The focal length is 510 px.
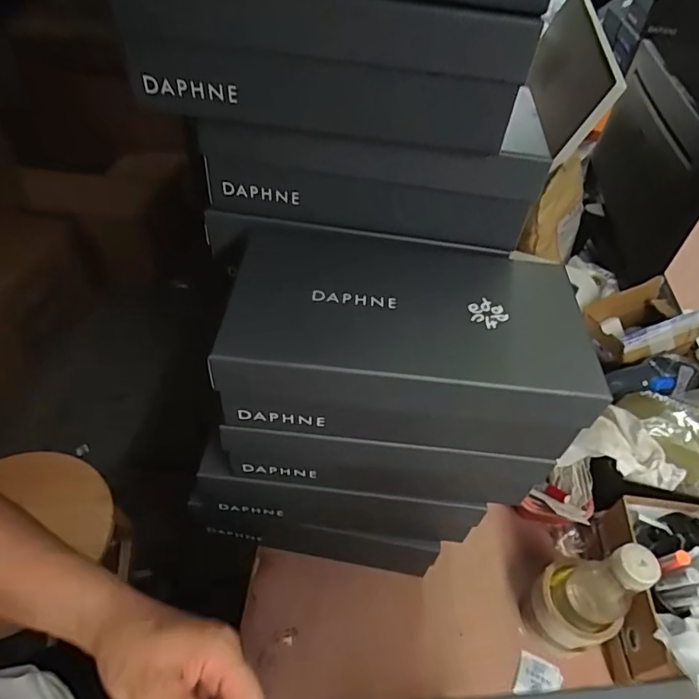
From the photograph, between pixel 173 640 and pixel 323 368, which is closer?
pixel 173 640

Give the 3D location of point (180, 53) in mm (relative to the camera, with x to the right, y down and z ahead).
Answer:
(-144, -252, 434)

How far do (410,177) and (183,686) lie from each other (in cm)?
40.6

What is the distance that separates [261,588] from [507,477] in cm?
34.5

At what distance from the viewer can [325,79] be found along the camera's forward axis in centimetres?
42.0

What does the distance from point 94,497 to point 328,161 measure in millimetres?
650

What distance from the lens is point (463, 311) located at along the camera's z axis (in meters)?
0.429

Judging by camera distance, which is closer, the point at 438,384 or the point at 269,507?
the point at 438,384

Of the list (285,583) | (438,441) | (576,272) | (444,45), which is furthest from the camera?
(576,272)

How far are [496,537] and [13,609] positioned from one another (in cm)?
56.8

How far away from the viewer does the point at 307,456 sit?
18.84 inches

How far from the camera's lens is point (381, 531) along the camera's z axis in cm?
57.5

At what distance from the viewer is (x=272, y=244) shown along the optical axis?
1.646ft

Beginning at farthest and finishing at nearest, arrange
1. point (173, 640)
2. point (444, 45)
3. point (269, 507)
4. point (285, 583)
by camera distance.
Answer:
point (285, 583), point (269, 507), point (444, 45), point (173, 640)

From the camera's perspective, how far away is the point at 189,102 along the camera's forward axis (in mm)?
407

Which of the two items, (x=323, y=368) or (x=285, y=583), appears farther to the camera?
(x=285, y=583)

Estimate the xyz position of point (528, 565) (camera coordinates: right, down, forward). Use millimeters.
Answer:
(240, 290, 683)

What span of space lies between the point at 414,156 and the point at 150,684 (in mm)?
414

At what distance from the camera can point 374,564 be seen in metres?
0.650

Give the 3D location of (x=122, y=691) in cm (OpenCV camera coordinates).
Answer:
(-13.0, 19.6, 29.1)

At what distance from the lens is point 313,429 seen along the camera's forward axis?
441 mm

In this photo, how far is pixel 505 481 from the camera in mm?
481

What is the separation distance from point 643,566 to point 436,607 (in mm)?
252
